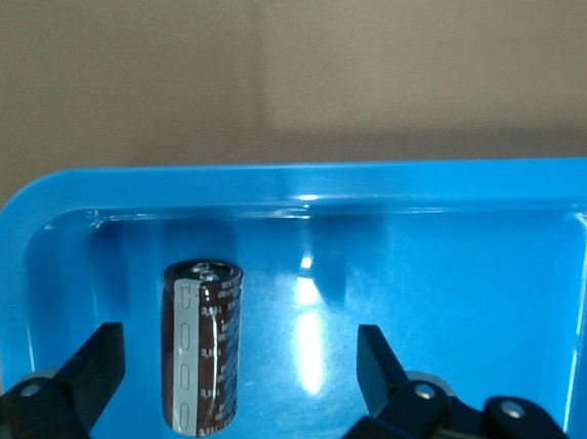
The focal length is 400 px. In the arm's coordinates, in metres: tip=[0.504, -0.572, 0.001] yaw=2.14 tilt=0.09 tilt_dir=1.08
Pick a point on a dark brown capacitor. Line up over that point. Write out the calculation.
Dark brown capacitor: at (203, 348)
Going straight down, the gripper lands at: (240, 347)
Gap right in the image ~ -0.012 m
Gap up in the image ~ 0.010 m
Image right, in the arm's axes = (cos(yaw), sin(yaw)) = (cos(2.14), sin(2.14)) = (-0.539, 0.842)
Image up, in the arm's axes = (-sin(yaw), cos(yaw)) = (-0.842, -0.539)
Move = gap right * image right + gap up * image up = -0.012 * (-0.539, 0.842) + 0.010 * (-0.842, -0.539) = (-0.002, -0.015) m
Target = tip + move = (0.504, -0.572) + (-0.002, -0.015) = (0.502, -0.587) m
Distance to move = sqrt((-0.002)**2 + (-0.015)**2) = 0.015 m
Lined up already (within 0.02 m)? 0.015 < 0.02, so yes
